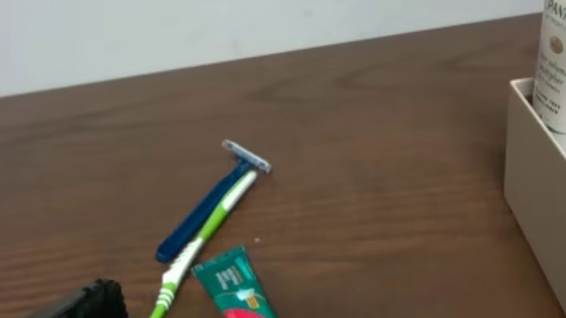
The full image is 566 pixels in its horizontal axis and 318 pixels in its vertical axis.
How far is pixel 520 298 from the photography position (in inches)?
11.07

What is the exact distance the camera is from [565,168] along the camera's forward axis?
0.235 metres

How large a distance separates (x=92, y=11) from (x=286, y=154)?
30.2 centimetres

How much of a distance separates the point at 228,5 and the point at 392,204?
0.333 meters

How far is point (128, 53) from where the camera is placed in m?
0.618

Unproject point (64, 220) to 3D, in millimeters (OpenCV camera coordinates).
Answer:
(-166, 46, 427)

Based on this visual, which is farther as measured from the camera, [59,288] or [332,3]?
[332,3]

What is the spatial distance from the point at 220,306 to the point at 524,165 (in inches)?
7.72

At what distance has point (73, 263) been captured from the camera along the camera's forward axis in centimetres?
38.5

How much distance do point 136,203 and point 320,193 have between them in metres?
0.147

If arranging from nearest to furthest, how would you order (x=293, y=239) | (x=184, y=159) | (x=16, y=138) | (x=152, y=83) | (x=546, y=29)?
(x=546, y=29), (x=293, y=239), (x=184, y=159), (x=16, y=138), (x=152, y=83)

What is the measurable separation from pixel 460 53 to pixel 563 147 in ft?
0.988

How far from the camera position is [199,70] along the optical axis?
62.0cm

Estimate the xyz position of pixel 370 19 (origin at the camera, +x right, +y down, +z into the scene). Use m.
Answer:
(0.105, -0.166, 0.595)

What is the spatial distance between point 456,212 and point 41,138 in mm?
411

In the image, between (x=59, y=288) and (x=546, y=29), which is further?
(x=59, y=288)

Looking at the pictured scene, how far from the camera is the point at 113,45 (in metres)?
0.612

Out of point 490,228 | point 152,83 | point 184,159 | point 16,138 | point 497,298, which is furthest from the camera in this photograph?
point 152,83

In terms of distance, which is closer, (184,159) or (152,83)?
(184,159)

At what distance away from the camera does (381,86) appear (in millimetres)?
510

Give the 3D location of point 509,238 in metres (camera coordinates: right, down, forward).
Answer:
(0.146, 0.051, 0.318)

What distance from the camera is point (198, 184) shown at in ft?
1.416

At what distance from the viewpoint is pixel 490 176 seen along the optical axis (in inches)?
14.51
